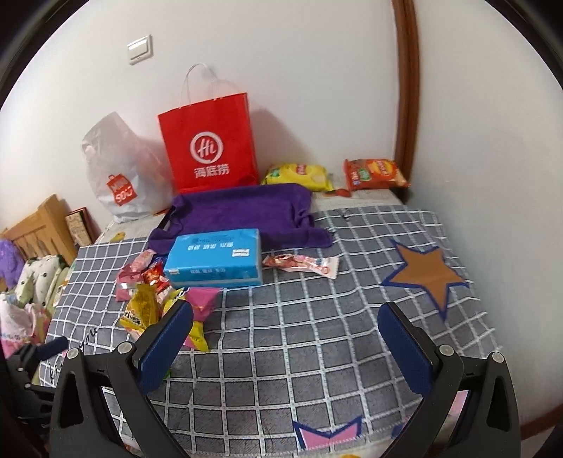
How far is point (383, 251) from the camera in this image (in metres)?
0.38

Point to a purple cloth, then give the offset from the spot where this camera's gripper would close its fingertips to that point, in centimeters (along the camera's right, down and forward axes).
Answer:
[246, 211], offset (-9.5, -10.4, 37.6)

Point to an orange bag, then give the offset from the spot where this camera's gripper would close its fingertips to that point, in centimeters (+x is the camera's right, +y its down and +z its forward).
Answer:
[374,173], offset (25.5, -22.8, 43.8)

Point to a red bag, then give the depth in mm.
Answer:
[210, 140], 459 mm

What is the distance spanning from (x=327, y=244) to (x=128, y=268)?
1.235 feet

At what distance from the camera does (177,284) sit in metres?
0.32

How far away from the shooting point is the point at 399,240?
0.40 meters

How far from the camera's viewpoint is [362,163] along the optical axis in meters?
0.59

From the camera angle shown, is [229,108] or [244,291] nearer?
[244,291]

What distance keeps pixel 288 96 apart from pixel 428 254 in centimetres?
52.8

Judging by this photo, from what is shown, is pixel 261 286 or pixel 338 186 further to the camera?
pixel 338 186

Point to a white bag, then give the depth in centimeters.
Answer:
(119, 175), 42.8 centimeters

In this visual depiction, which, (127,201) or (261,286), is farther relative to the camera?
(127,201)

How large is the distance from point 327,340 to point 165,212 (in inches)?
20.94

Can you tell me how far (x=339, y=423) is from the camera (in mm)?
175

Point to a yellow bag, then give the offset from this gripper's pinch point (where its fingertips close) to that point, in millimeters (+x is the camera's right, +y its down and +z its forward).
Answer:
(299,174), offset (36, -212, 434)

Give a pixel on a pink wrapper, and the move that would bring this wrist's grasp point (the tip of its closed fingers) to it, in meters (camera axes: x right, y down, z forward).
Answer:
[302,264], offset (0.026, 0.004, 0.221)

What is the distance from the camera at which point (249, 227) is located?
452 millimetres

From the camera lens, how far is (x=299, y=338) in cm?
26.1

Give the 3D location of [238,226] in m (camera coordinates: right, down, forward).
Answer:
(-0.101, -0.029, 0.458)

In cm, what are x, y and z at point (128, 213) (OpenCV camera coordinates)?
(-45.7, -7.7, 51.0)

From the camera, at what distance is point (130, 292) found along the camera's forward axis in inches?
11.28

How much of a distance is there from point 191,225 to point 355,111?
55.5 cm
